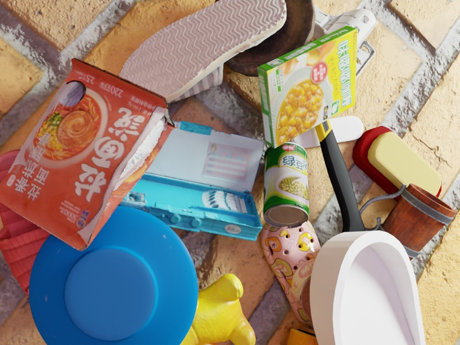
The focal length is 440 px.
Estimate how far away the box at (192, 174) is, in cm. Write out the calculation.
Endpoints: (125, 197), (262, 228)
True size ≈ 21.2 cm
Apparent size = √((262 - 125)² + (228 - 197)²) = 140 px
Distance from the camera = focal length × true size / apparent size = 440 × 21.2 / 140 = 66.6 cm
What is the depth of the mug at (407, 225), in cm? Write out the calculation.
Endpoints: (372, 197), (433, 236)
True size ≈ 11.8 cm
Apparent size = √((433 - 372)² + (236 - 197)²) = 72 px
Distance from the camera = focal length × true size / apparent size = 440 × 11.8 / 72 = 72.1 cm
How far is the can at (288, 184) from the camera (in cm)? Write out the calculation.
Endpoints: (288, 142), (288, 227)
True size ≈ 13.2 cm
Apparent size = 227 - 142 = 85 px
Distance from the camera = focal length × true size / apparent size = 440 × 13.2 / 85 = 68.3 cm
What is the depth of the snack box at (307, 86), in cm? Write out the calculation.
Endpoints: (355, 28), (267, 143)
True size ≈ 21.9 cm
Apparent size = √((355 - 267)² + (143 - 28)²) = 145 px
Distance from the camera = focal length × true size / apparent size = 440 × 21.9 / 145 = 66.5 cm
